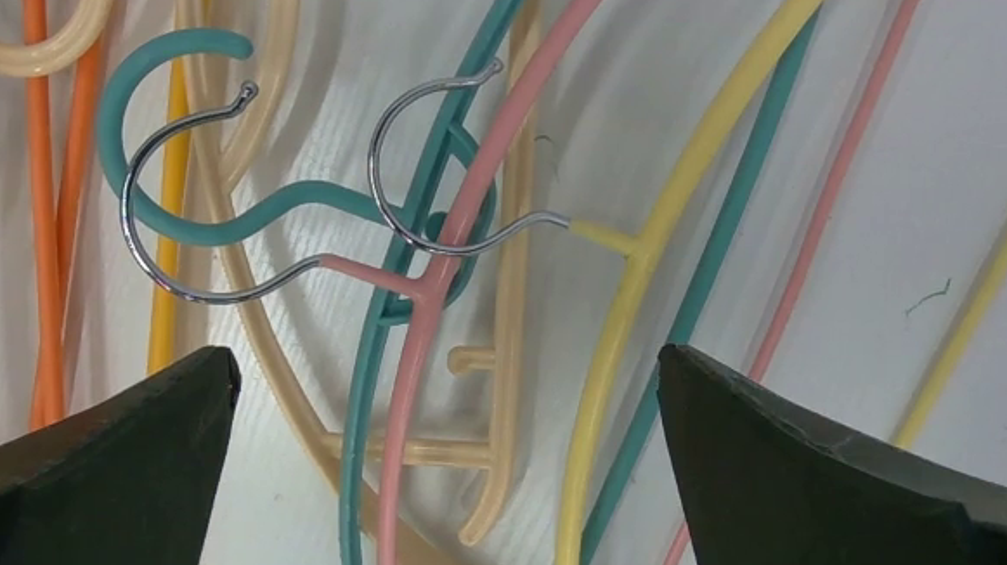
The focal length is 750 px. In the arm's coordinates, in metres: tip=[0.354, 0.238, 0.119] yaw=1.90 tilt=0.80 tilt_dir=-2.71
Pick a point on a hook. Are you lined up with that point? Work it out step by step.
Hook: at (456, 82)
Spot straight below the gripper: (480, 293)
Gap right in the picture: about -0.006 m
Gap up in the picture: about 0.068 m
Picture right, in the arm's axes = (cos(yaw), sin(yaw)) = (cos(1.90), sin(1.90)) = (-0.323, 0.946)
Picture up, in the arm's axes = (-sin(yaw), cos(yaw)) = (-0.946, -0.323)
Move = gap right * picture right + gap up * picture up = -0.006 * (-0.323, 0.946) + 0.068 * (-0.946, -0.323) = (-0.062, -0.028) m
Goal = tip + move = (0.354, 0.238) + (-0.062, -0.028) = (0.292, 0.210) m
Length of the move = sqrt((-0.062)^2 + (-0.028)^2) = 0.068 m
Lined up (within 0.02 m)? 0.068 >= 0.02, so no
